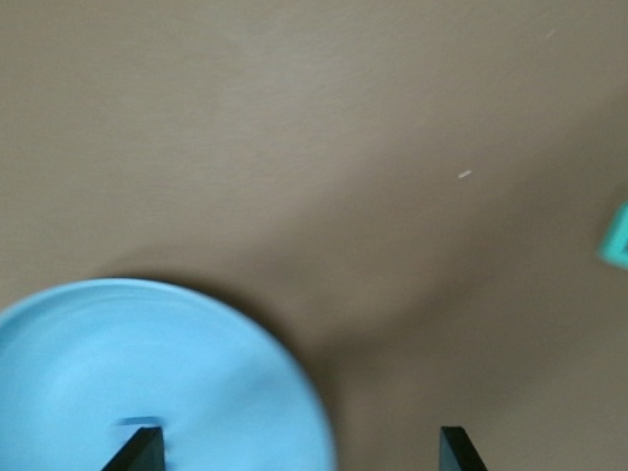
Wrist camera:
Query: How far across, left or right, is the blue plate at 86,363 from the jaws? Measure in centimeters.
Result: 11.9 cm to the left.
Query: What's the forward offset of the blue plate at 86,363 from the fingertips along the tool axis? Measure in centimeters.
Result: ~7.9 cm.
